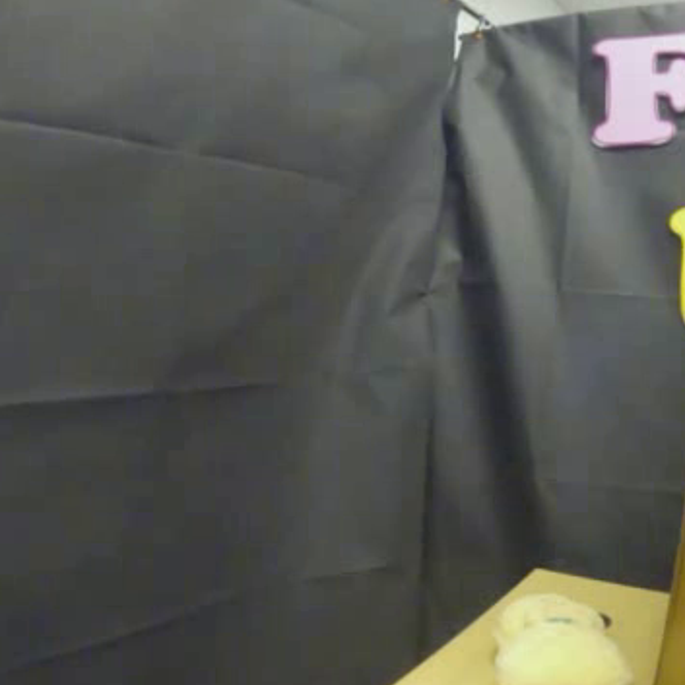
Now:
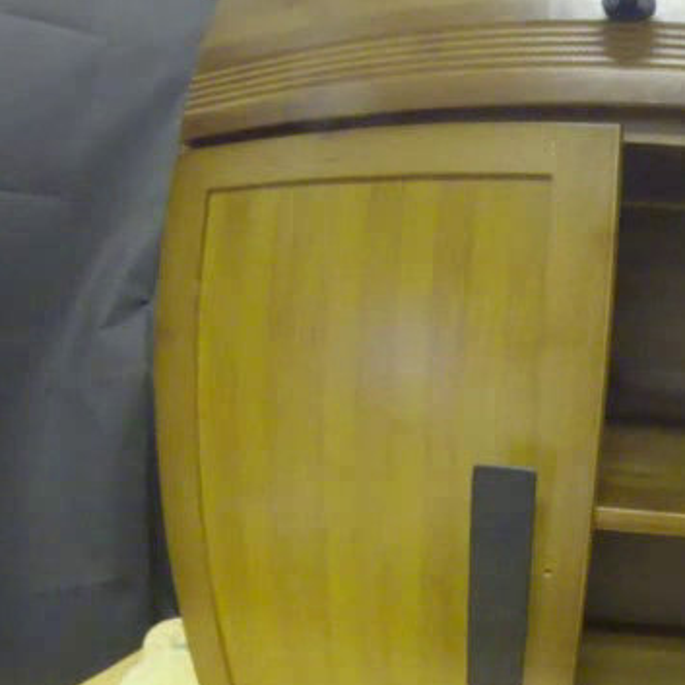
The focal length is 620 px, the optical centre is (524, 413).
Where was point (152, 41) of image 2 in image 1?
[402, 43]
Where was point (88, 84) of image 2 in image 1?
[352, 77]
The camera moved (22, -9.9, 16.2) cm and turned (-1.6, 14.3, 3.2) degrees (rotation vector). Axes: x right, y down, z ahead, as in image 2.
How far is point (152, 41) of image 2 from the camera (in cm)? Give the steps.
Match in image 1: (402, 43)
Lens distortion: too large to triangulate
Depth by eye ≈ 115.1 cm
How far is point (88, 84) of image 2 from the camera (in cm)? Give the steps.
Match in image 1: (352, 77)
Lens distortion: too large to triangulate
Depth by eye ≈ 100.2 cm
